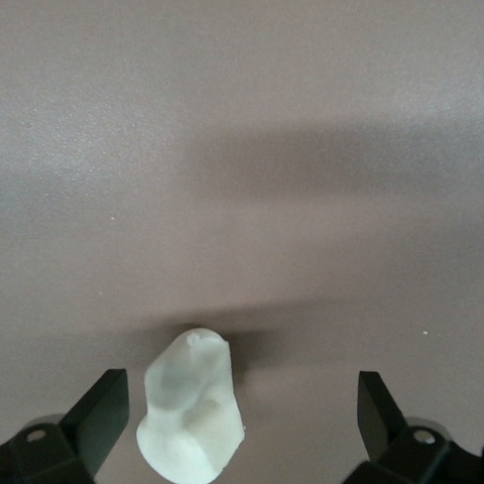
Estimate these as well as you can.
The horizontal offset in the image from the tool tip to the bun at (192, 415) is 2.1 centimeters left.
